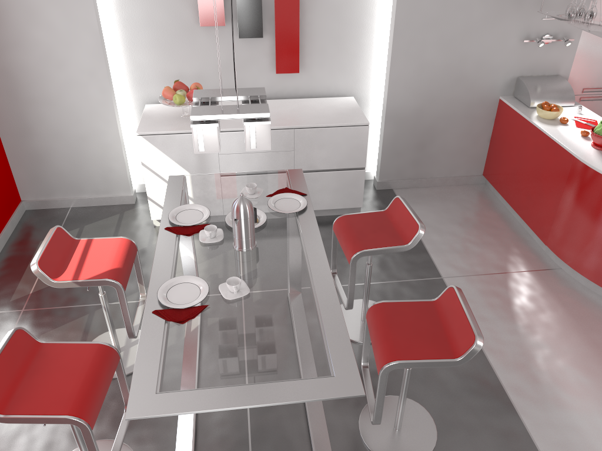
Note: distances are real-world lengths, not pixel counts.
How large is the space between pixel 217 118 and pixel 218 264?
0.72 m

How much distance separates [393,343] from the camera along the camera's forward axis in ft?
7.64

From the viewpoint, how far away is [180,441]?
2718 mm

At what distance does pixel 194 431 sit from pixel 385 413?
1.04 meters

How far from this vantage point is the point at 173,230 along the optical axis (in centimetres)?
261

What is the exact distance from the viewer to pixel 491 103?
468cm

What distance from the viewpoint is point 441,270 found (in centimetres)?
397

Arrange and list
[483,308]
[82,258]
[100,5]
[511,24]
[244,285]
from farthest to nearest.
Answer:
[511,24]
[100,5]
[483,308]
[82,258]
[244,285]

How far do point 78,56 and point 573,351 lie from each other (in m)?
4.10

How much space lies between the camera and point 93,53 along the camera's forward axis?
4.03 meters

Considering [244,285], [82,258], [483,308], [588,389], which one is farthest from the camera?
[483,308]

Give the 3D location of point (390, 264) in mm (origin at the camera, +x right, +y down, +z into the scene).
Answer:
(688, 302, 4028)

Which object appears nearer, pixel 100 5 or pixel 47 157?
pixel 100 5

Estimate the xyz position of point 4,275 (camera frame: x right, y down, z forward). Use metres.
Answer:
(-2.21, 0.37, 3.89)

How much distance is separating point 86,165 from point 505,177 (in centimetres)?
369

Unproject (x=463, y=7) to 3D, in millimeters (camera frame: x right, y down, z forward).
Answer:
(1308, -1752, 4194)

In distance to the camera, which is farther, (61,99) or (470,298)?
(61,99)

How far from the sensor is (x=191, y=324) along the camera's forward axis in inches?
81.0

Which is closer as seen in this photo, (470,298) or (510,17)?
(470,298)

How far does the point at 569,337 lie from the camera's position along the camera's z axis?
339cm

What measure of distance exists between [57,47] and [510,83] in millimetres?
3758

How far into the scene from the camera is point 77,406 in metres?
2.05

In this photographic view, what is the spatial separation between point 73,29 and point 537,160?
3721mm
